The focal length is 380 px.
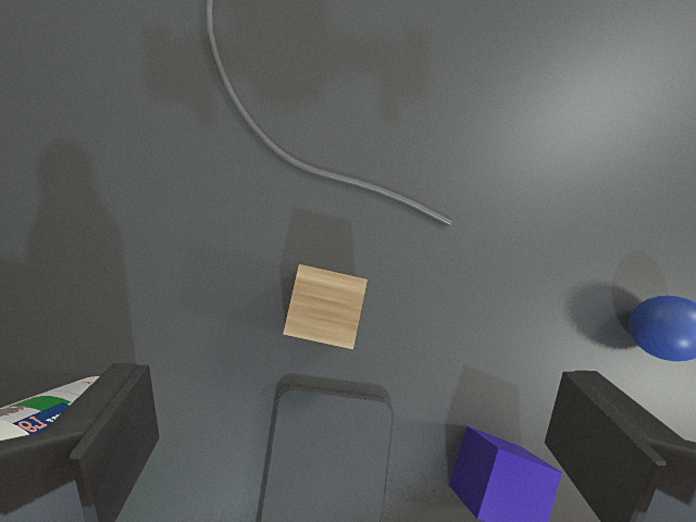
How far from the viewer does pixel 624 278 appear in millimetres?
268

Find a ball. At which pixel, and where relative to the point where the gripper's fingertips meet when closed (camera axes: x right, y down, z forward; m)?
[672, 328], offset (0.184, 0.002, 0.133)

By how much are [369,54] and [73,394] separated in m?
0.267

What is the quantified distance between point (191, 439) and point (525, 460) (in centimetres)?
18.6

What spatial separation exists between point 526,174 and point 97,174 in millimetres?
280

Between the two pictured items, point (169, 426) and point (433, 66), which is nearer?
point (169, 426)

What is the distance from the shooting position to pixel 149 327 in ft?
0.728

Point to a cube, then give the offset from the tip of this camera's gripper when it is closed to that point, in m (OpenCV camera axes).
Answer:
(325, 307), offset (-0.014, -0.012, 0.104)

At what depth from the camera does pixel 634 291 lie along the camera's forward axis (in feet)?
0.879

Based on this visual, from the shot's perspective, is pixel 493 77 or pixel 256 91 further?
pixel 493 77

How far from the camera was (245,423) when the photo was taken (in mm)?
224

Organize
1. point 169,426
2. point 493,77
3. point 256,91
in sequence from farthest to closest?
point 493,77
point 256,91
point 169,426

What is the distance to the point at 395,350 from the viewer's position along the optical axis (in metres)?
0.241

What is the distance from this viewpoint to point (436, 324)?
247 millimetres

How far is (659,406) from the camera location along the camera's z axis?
26.1 cm

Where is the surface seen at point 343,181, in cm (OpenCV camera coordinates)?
(-0.4, -5.2, 24.5)

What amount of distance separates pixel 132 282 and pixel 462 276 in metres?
0.208

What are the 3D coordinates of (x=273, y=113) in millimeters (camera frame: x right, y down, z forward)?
(-49, -97, 247)

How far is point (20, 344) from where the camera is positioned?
0.692ft
